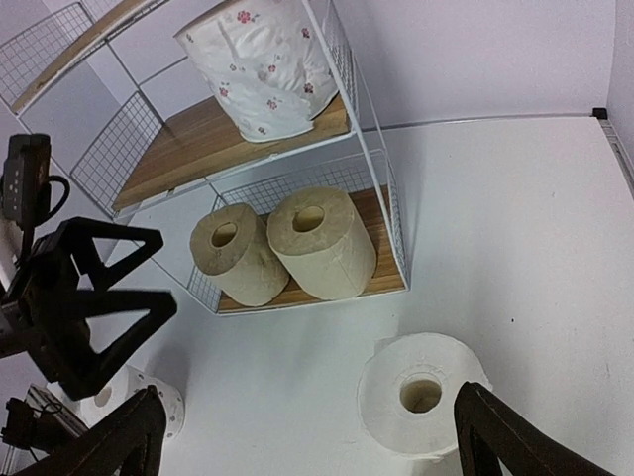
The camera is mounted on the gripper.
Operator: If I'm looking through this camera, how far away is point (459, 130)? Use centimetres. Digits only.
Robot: 56.4
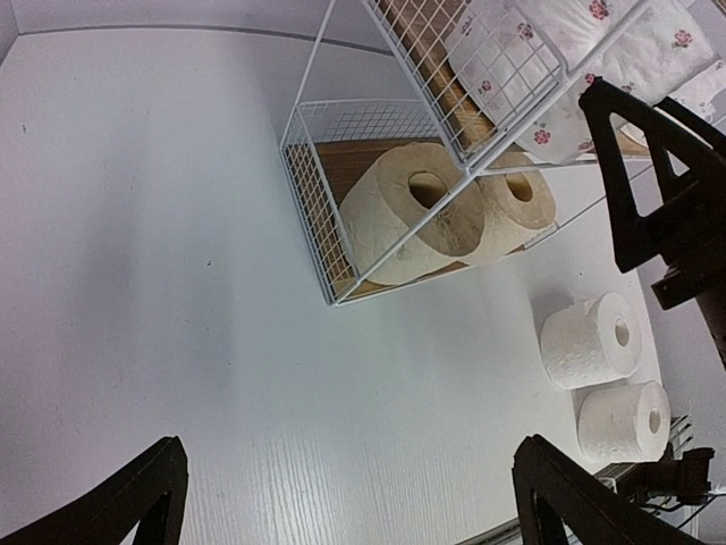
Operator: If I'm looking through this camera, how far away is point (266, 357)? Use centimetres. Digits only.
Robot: 35.1
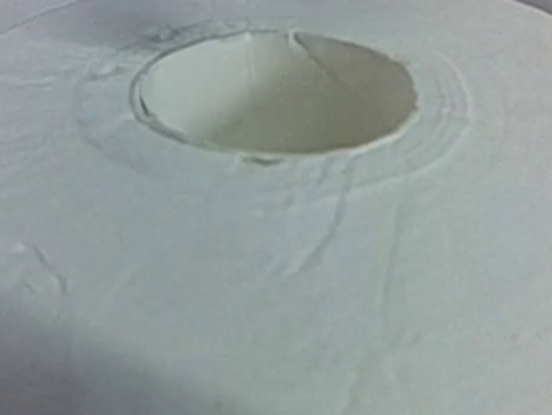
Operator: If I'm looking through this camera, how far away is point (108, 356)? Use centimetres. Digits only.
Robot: 5.3
